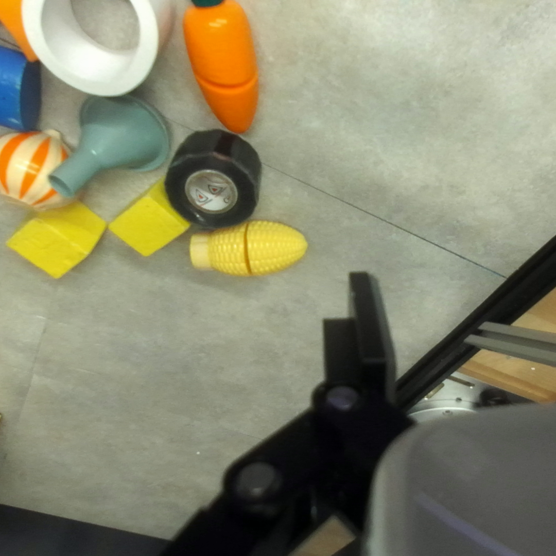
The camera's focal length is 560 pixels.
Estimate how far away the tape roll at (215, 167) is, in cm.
31.9
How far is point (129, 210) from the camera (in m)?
0.35
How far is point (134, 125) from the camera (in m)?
0.32
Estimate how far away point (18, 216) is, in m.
0.40
